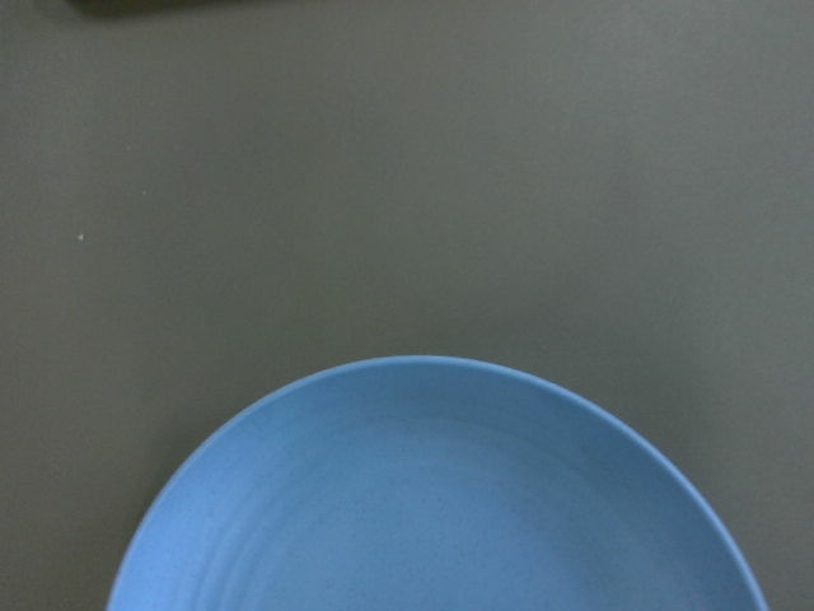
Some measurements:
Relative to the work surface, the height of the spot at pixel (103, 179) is 0 millimetres.
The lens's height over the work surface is 222 millimetres.
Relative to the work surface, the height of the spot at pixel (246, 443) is 20 millimetres.
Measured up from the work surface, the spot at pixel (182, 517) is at 21 millimetres.
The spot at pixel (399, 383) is 21 millimetres above the work surface.
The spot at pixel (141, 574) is 24 millimetres above the work surface.
